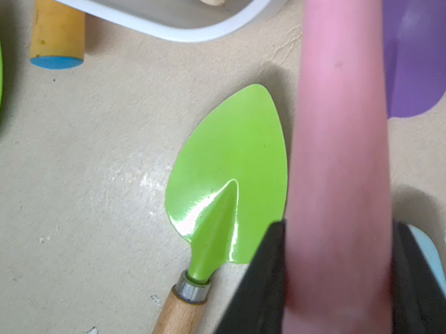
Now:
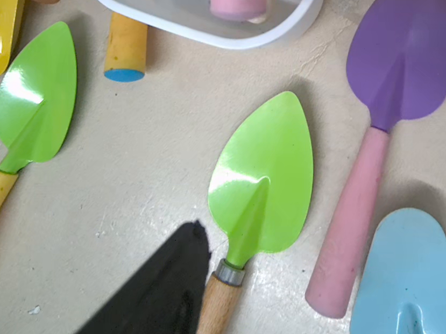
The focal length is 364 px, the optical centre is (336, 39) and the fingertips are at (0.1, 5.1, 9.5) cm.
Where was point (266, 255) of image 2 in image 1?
[234, 266]
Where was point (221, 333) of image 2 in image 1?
out of view
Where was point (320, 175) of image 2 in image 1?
[294, 179]
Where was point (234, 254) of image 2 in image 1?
[197, 267]
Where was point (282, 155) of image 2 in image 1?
[251, 156]
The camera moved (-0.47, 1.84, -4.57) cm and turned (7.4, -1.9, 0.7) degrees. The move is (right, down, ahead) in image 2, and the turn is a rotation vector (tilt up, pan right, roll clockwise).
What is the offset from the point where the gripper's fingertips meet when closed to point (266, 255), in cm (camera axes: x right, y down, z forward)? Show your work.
Same point in image 1: (234, 266)
Lens distortion: small
With the camera's turn undone = (234, 266) rotated by (-7.4, 1.9, -0.7) degrees = (241, 336)
Parallax in y = 336 - 255 = 81 px
Pixels from centre = 336 - 39 = 297 px
Depth = (focal length · move down - pixels from centre · move ahead) / parallax = (364 · 1.84 - 297 · (-4.57)) / 81 = (669.76 - (-1357.29)) / 81 = 2027.05 / 81 = 25.0 cm
Right of the camera ≈ -4.9 cm
Down from the camera ≈ 13.8 cm
From the fingertips = (right, down, depth) - fingertips = (-4.9, 13.8, 25.0) - (0.1, 5.1, 9.5) = (-5.0, 8.7, 15.5) cm
Between the fingers? no
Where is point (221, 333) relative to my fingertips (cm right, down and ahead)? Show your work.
Same point in image 1: out of view, so can't triangulate
Depth ≈ 23.3 cm
Right of the camera ≈ -7.4 cm
Down from the camera ≈ 17.6 cm
From the fingertips = (right, down, depth) - fingertips = (-7.4, 17.6, 23.3) - (0.1, 5.1, 9.5) = (-7.5, 12.5, 13.8) cm
Between the fingers? no
